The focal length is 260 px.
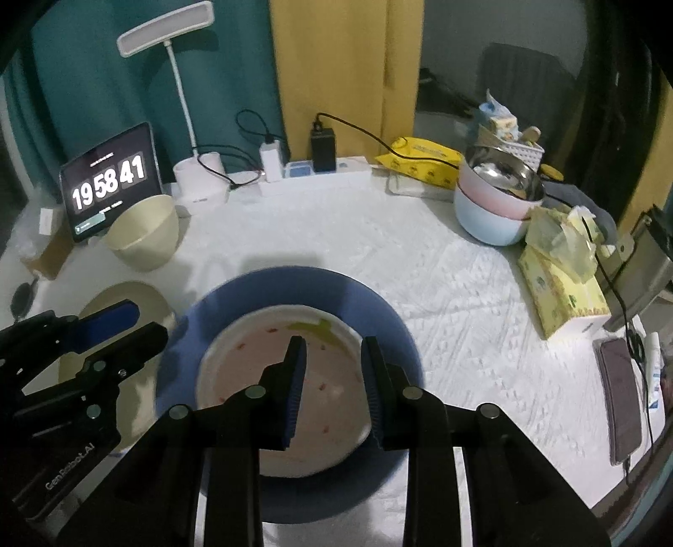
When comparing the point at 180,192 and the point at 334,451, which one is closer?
the point at 334,451

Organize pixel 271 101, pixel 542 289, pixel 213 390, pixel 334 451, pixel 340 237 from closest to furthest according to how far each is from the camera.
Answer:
pixel 334 451 → pixel 213 390 → pixel 542 289 → pixel 340 237 → pixel 271 101

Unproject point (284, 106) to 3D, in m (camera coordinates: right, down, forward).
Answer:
(-0.079, -0.275, 0.353)

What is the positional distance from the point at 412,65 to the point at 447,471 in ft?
1.494

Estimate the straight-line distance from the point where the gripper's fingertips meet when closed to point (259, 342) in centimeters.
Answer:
7.1

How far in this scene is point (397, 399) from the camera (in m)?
0.077

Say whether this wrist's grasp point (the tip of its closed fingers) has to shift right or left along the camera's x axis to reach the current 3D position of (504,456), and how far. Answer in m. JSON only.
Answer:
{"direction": "right", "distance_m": 0.045}

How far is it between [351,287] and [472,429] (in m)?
0.129

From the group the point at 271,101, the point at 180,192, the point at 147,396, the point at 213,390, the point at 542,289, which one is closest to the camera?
the point at 213,390

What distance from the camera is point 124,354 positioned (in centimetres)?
9.1

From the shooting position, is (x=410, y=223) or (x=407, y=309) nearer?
(x=407, y=309)

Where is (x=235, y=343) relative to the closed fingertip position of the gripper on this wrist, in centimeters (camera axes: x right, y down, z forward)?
(-7.0, 1.2, 4.1)

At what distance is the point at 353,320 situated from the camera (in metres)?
0.184

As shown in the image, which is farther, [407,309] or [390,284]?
[390,284]

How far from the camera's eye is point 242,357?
0.546ft

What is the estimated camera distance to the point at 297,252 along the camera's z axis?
316mm

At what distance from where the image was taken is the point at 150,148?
35.3 cm

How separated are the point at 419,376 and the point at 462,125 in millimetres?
736

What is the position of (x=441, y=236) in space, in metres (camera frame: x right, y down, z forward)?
(0.145, -0.051, 0.323)

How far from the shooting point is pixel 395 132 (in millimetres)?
395

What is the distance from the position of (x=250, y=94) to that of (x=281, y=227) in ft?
0.857

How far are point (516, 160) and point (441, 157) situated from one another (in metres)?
0.126

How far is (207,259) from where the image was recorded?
0.316 meters

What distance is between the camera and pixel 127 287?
233 millimetres

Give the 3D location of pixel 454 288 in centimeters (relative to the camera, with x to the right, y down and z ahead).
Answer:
(13.5, 1.5, 26.6)

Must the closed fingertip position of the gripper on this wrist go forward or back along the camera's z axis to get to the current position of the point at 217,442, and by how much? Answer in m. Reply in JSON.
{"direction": "back", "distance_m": 0.076}

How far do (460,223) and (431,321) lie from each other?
15.0cm
